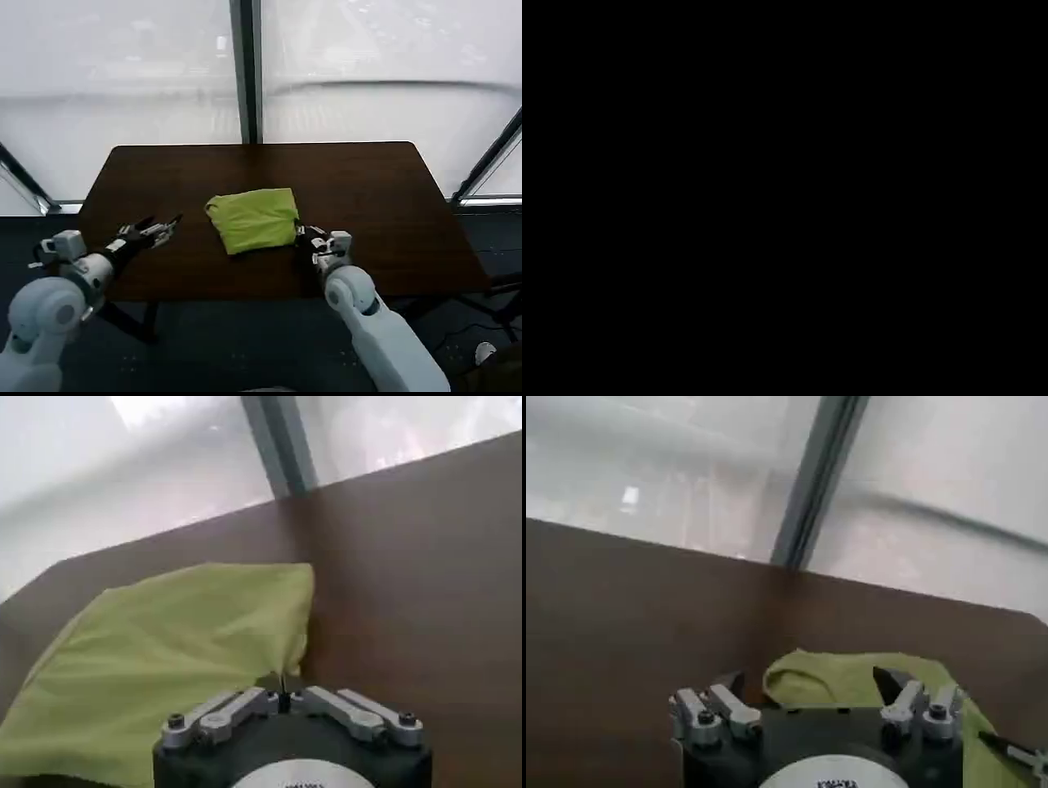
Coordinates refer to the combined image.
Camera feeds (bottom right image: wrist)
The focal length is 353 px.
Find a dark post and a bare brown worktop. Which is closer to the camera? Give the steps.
Dark post: at (813, 476), depth ≈ 79.9 cm
Bare brown worktop: at (594, 630), depth ≈ 40.9 cm
Depths: 40.9 < 79.9
Closer: bare brown worktop
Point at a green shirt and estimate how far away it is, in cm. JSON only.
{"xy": [850, 678], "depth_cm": 43.1}
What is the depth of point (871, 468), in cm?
81.1
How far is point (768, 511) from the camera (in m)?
0.820
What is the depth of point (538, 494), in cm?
70.5
